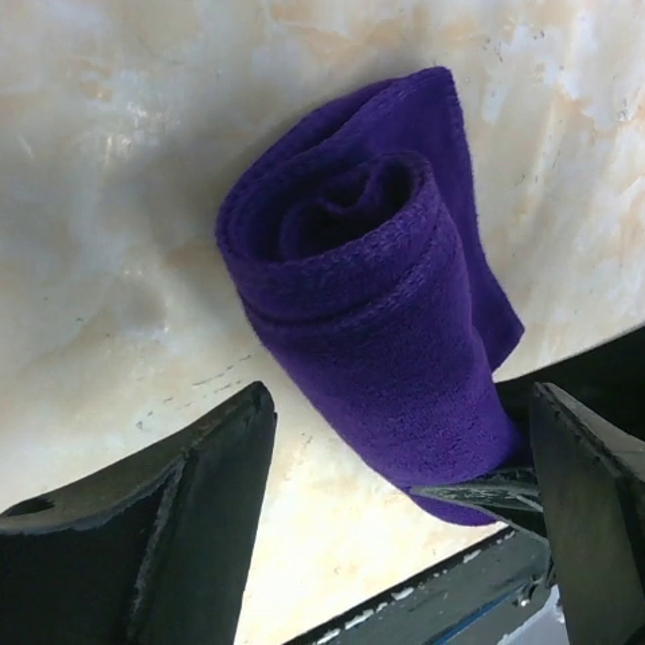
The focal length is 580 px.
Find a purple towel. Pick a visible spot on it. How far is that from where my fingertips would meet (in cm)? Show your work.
Where the fingertips would meet: pixel (400, 398), depth ~ 14.9 cm
Purple towel: pixel (384, 321), depth ~ 13.6 cm
Ahead = object depth - fingertip depth = 13.6 - 14.9 = -1.3 cm
Right of the fingertips ~ -0.4 cm
Down from the fingertips ~ -1.9 cm
Straight-line distance = sqrt(ahead**2 + right**2 + down**2) = sqrt((-1.3)**2 + (-0.4)**2 + (-1.9)**2) = 2.3 cm
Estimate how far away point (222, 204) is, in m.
0.151
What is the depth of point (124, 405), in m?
0.162
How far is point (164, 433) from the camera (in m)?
0.175
